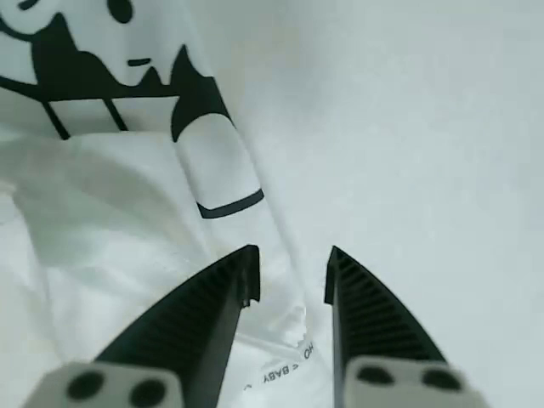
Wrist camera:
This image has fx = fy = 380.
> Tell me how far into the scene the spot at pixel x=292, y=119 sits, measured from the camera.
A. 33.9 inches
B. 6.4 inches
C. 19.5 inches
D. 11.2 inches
B. 6.4 inches
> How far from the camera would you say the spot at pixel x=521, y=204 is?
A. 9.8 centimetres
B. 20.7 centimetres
B. 20.7 centimetres
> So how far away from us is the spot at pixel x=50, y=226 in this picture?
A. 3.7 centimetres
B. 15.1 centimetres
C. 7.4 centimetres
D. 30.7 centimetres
B. 15.1 centimetres
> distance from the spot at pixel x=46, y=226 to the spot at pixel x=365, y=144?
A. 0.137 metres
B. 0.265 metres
A. 0.137 metres
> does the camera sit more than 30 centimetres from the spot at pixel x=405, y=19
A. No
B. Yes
A. No
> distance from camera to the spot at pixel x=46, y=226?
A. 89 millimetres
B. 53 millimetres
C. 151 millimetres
C. 151 millimetres
